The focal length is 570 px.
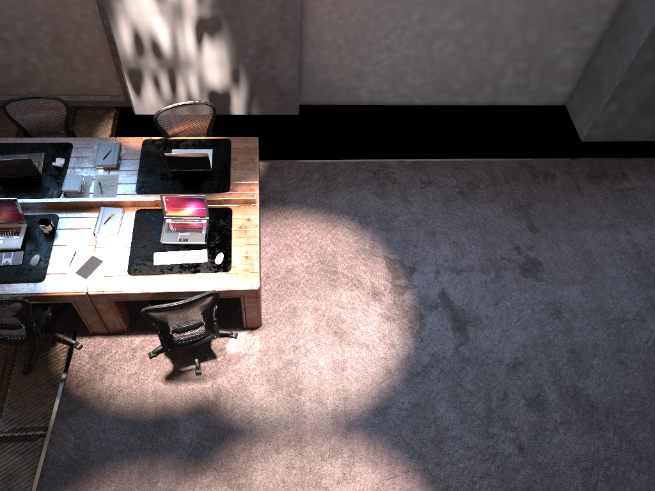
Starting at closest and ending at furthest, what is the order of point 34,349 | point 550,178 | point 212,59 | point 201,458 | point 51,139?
point 201,458, point 34,349, point 51,139, point 212,59, point 550,178

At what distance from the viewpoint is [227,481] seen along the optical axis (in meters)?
4.51

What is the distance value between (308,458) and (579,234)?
148 inches

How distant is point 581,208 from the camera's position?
6376 mm

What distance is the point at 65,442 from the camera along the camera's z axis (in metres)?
4.59

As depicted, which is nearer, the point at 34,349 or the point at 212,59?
the point at 34,349

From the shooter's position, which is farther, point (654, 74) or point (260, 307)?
point (654, 74)

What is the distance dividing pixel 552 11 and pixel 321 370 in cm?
459

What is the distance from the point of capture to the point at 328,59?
6.51 meters

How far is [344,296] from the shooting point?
5.52 meters

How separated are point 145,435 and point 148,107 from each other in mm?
3661

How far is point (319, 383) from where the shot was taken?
16.4 feet

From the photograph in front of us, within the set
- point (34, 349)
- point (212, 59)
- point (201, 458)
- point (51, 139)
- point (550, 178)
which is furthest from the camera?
point (550, 178)

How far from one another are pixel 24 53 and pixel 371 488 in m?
5.66

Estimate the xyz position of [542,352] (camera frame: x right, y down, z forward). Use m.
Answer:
(2.03, 1.01, 5.34)

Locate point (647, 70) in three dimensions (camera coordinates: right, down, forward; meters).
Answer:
(3.46, -1.90, 6.14)

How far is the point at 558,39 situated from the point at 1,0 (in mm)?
5944

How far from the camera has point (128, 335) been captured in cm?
515

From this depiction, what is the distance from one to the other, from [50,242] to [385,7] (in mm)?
4055

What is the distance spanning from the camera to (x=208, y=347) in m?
5.13

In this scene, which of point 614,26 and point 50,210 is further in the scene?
point 614,26

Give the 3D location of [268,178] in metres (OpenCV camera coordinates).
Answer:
(-0.65, -0.75, 6.31)

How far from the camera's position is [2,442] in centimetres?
457
